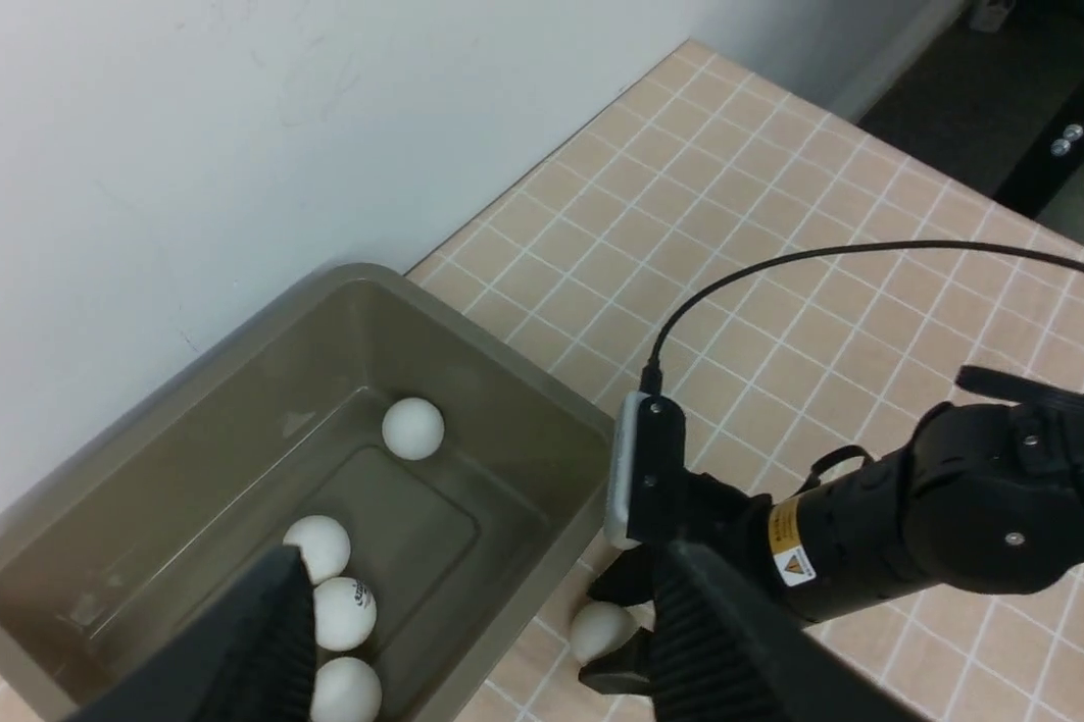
In reality, the ball located at (414, 421) is 0.039 m wide.
